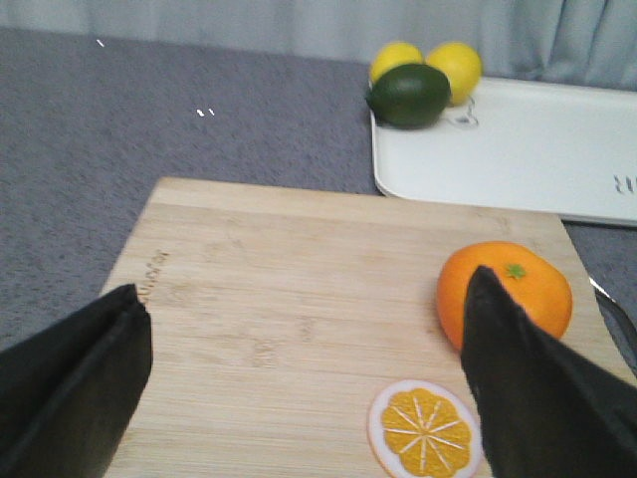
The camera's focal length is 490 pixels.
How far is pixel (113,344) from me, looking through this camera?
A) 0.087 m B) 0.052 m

A

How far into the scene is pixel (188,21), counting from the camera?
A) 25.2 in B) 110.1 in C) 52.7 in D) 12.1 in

A

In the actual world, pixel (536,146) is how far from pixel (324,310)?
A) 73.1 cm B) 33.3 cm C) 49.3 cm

B

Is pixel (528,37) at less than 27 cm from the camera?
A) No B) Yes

A

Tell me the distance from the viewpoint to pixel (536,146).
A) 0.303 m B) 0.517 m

B

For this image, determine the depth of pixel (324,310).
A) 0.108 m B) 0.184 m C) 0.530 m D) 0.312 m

D

